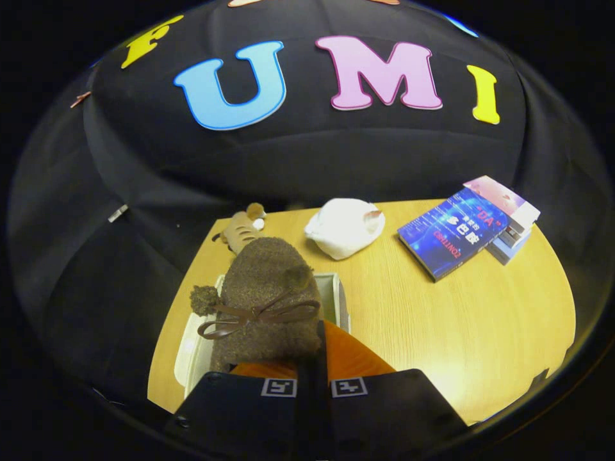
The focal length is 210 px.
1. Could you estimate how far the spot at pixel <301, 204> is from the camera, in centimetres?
71.6
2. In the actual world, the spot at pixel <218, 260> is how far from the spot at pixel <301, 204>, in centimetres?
34.5
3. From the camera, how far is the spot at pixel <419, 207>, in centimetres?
57.9
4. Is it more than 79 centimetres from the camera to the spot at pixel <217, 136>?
No
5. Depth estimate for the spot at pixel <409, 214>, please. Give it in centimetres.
55.6
